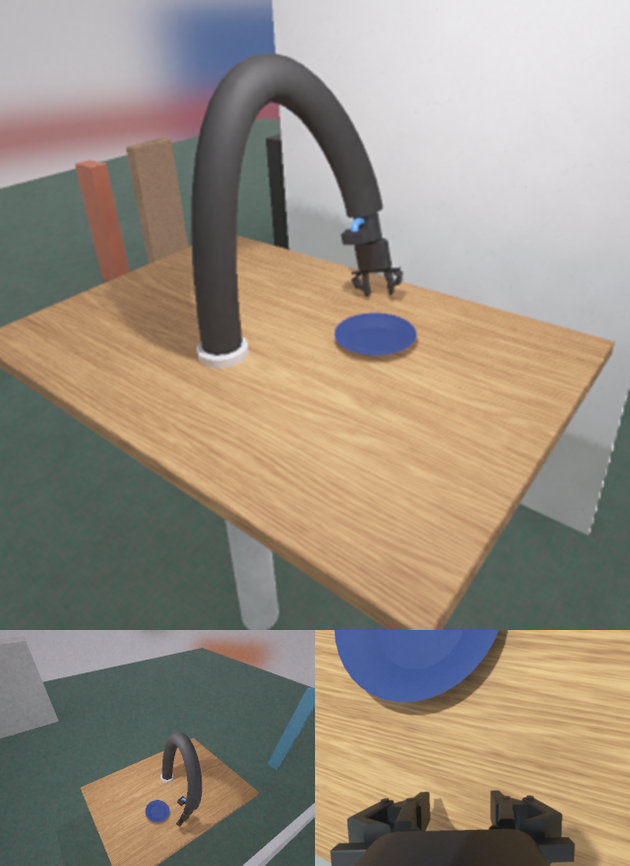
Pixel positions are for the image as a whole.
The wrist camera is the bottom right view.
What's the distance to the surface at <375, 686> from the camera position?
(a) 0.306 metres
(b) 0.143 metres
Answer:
b
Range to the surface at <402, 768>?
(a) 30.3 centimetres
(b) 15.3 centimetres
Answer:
b
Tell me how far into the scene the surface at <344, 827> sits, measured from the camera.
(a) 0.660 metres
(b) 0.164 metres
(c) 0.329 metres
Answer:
b
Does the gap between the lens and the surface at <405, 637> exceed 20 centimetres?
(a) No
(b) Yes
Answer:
a
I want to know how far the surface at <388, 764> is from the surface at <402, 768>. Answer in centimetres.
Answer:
1.4 centimetres
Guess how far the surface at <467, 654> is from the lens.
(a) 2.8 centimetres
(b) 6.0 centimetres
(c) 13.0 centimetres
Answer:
c
